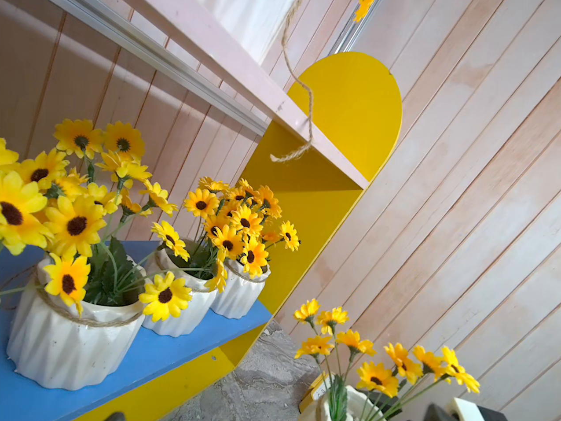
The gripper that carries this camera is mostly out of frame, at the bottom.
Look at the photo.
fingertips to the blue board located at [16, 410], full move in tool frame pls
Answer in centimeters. left: 18.3 cm, down: 9.9 cm and forward: 7.7 cm
